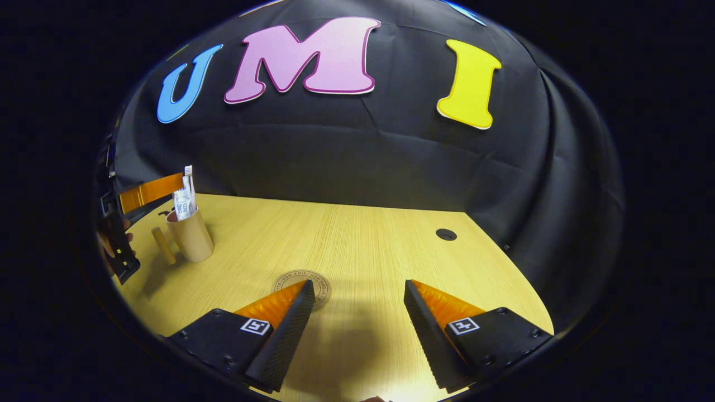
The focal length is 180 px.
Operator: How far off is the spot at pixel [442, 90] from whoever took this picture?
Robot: 301 millimeters.
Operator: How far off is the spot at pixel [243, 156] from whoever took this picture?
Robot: 407 millimeters.
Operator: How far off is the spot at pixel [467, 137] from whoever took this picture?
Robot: 370 millimeters.
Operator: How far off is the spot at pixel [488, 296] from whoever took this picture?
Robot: 210 millimeters.
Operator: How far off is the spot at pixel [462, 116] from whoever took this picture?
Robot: 337 millimeters.
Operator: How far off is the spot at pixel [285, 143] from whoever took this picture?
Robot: 392 millimeters.
